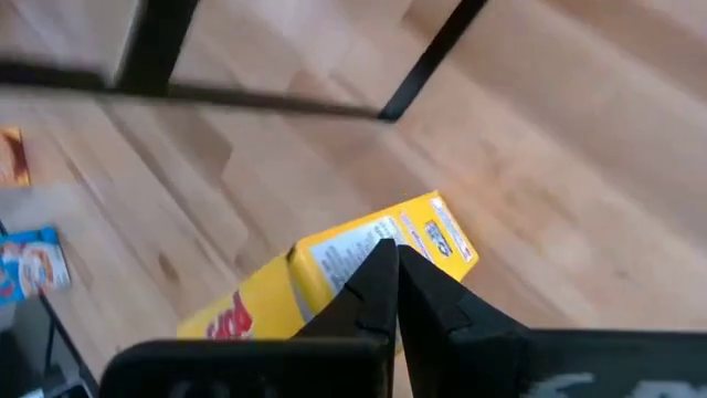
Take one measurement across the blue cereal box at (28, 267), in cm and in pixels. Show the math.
True size ≈ 7.4 cm
Endpoints: (20, 233), (35, 294)
Apparent size = √((35 - 20)² + (294 - 233)²) = 63 px
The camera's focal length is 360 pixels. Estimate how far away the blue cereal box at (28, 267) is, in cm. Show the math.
Distance from the camera = focal length · true size / apparent size = 360 · 7.4 / 63 = 42.3 cm
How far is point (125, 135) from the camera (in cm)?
34.1
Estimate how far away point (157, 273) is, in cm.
34.8
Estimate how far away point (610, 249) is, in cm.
16.1
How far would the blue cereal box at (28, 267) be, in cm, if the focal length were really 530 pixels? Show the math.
Distance from the camera = focal length · true size / apparent size = 530 · 7.4 / 63 = 62.3 cm
